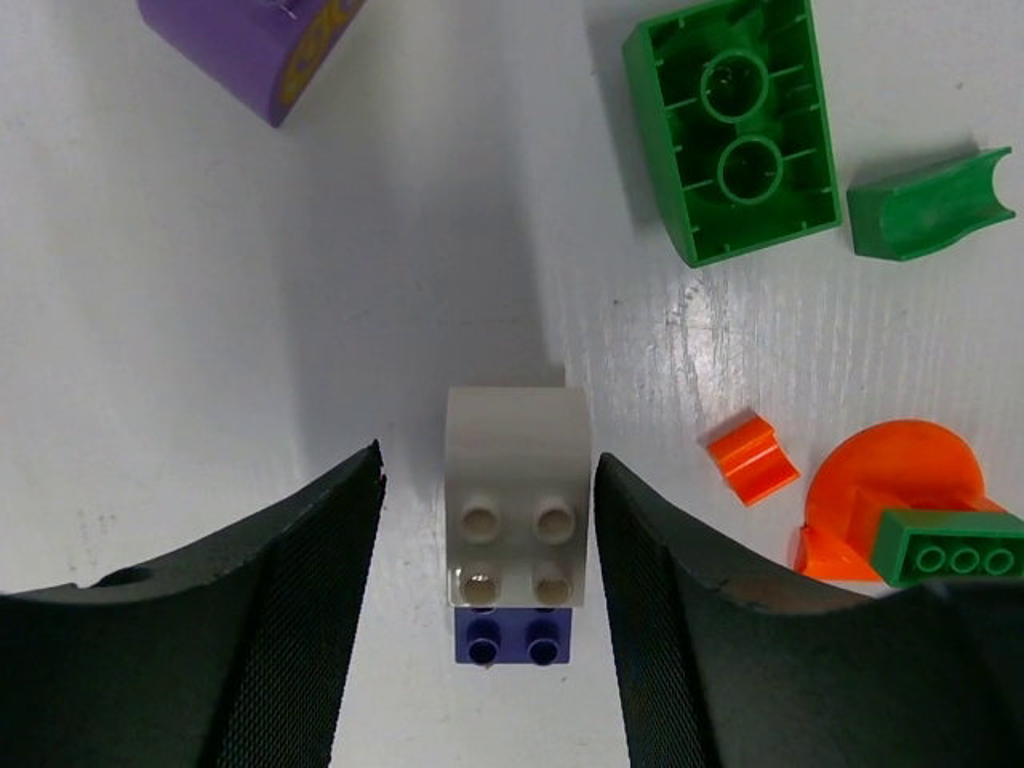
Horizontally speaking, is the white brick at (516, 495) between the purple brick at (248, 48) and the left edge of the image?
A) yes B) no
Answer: B) no
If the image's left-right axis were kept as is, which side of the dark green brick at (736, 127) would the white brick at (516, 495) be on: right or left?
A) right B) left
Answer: B) left
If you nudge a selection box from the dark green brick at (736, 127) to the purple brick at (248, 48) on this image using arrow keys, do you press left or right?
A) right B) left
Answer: B) left
